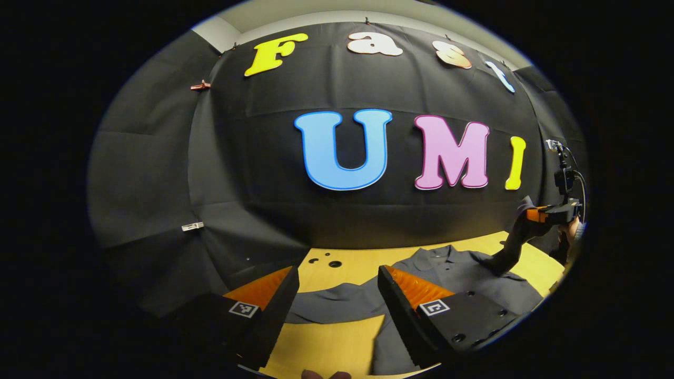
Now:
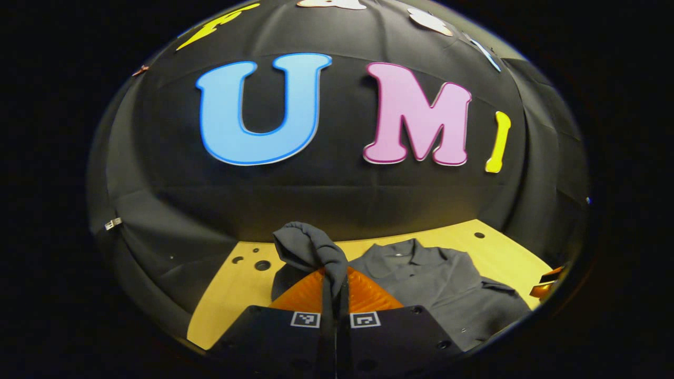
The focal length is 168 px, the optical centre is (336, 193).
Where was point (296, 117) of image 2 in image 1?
[373, 158]
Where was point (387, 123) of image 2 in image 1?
[430, 162]
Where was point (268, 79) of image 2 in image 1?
[352, 129]
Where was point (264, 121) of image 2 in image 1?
[351, 160]
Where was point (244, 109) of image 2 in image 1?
[337, 151]
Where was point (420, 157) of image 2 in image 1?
[452, 183]
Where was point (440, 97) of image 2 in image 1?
[465, 136]
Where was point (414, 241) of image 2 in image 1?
[449, 247]
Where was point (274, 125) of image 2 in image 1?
[359, 163]
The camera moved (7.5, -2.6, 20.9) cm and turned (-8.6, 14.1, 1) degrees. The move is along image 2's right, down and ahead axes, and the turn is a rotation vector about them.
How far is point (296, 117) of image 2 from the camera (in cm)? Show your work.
In image 1: (373, 158)
Lens distortion: too large to triangulate
Estimated depth: about 33.2 cm
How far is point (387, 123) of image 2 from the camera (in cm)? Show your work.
In image 1: (430, 162)
Lens distortion: too large to triangulate
Estimated depth: about 36.1 cm
